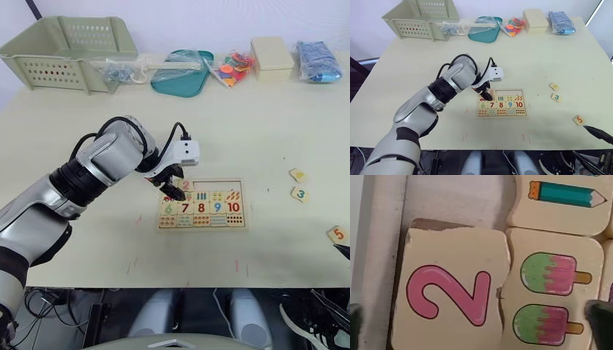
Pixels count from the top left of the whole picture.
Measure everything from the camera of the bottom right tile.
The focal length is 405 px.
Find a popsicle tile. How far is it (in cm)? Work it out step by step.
Location: (549, 299)
Edge pixels: (502, 291), (587, 300)
Span in pixels = √((587 - 502)² + (300 - 291)²) = 85 px
Real span ≈ 2.4 cm
Depth = focal length · real span / span in pixels = 405 · 2.4 / 85 = 11.4 cm
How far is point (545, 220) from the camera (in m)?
0.108
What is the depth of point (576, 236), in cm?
10.9
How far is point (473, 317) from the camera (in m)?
0.103
